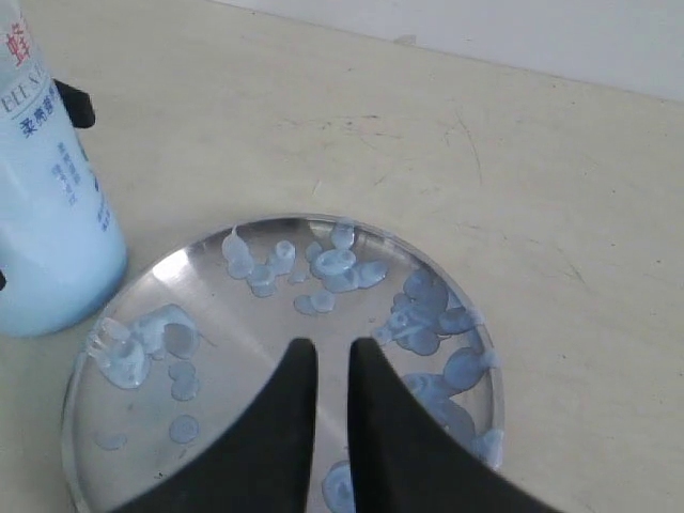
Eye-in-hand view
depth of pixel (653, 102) 434 millimetres.
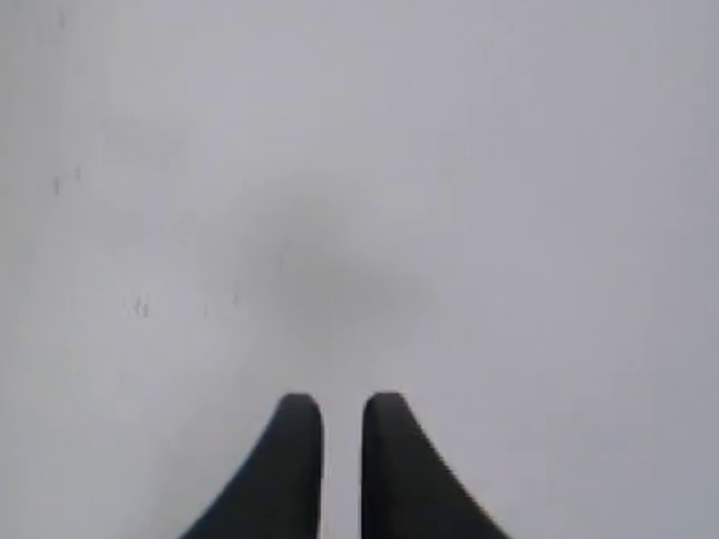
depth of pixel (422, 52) 494 millimetres.
